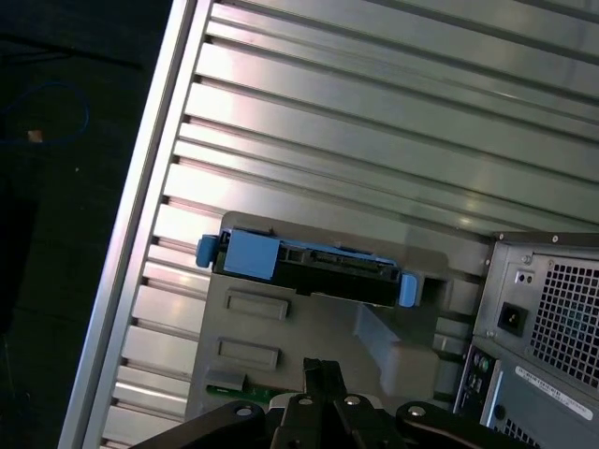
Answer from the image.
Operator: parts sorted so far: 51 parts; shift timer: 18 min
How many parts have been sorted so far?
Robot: So far, 51 parts have been sorted.
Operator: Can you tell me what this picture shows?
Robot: A dark gripper reaches over a grey tray holding a black part with blue plastic pieces, on a ridged metal surface beside a computer-like metal case.
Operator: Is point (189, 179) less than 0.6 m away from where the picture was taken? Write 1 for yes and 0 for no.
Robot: 1
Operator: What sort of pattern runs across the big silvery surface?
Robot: Parallel grooves and ridges
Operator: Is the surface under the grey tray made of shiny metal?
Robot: Yes, it looks like shiny metal.
